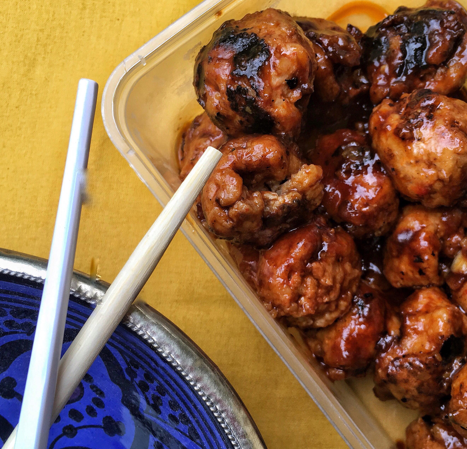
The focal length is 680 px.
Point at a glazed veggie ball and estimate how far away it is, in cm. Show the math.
Location: (257, 74)
Opposite edges: (230, 135), (283, 12)
Size in pixels = sqrt((283 - 230)**2 + (135 - 12)**2) = 134 px
Physical size ~ 3.8 cm
Distance = focal length * physical size / size in pixels = 680 * 3.8 / 134 = 19.3 cm
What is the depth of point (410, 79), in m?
0.215
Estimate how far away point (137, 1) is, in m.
0.247
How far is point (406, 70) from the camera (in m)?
0.215
